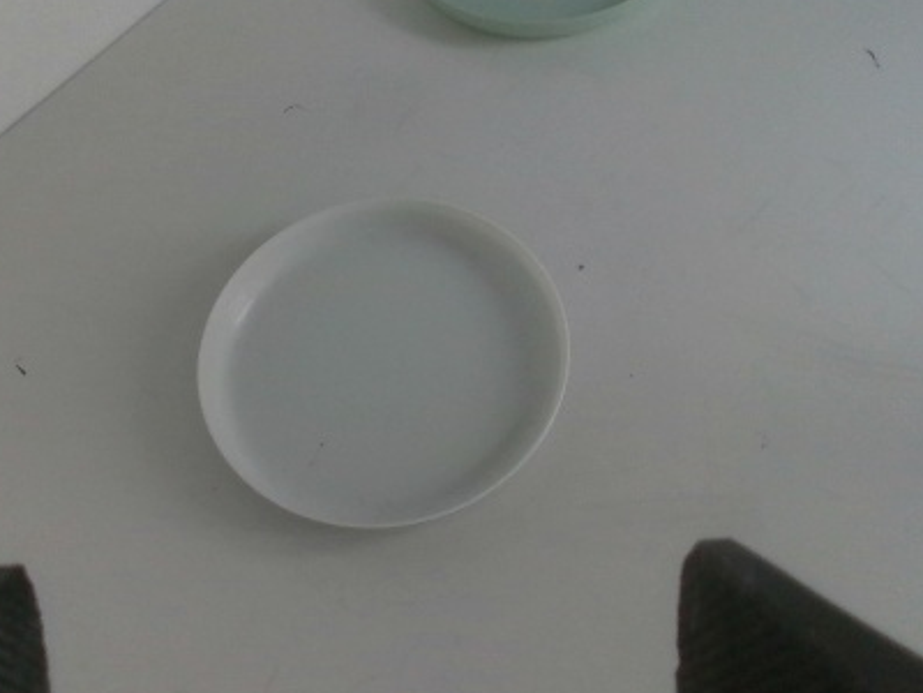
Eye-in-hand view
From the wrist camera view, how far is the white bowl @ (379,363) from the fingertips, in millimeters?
432 millimetres

